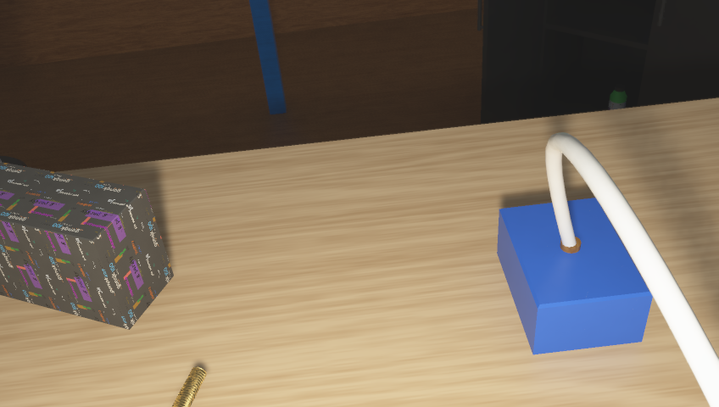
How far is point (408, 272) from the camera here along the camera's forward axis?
60.6cm

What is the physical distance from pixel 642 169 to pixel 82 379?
53.6 centimetres

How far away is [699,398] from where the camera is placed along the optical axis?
1.591 feet

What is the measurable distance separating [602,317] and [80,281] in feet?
1.300

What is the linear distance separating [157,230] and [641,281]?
379 millimetres

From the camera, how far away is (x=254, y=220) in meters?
0.680

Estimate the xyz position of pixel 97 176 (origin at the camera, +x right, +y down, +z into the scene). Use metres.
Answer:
(-0.279, -0.029, 0.761)

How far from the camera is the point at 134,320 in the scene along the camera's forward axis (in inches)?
22.92

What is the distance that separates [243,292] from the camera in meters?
0.603

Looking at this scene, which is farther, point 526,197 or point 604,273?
point 526,197

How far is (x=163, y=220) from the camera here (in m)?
0.692

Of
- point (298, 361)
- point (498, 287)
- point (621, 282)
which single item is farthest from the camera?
point (498, 287)

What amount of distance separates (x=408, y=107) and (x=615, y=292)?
2051 millimetres

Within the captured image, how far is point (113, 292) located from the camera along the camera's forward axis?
55.3 centimetres

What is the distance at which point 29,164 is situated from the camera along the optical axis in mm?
2417

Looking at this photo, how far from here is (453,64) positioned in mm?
2731

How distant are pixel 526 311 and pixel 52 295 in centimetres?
38.3

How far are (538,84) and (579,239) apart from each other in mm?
1875

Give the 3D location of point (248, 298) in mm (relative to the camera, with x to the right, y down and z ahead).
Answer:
(-93, 80, 596)

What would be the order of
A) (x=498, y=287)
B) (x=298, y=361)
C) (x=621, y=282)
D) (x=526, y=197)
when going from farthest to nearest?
(x=526, y=197)
(x=498, y=287)
(x=298, y=361)
(x=621, y=282)

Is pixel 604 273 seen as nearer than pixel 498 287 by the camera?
Yes

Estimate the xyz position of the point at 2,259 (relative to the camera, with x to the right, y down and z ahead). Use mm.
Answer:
(-294, 46, 585)

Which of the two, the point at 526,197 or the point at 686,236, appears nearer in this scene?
the point at 686,236
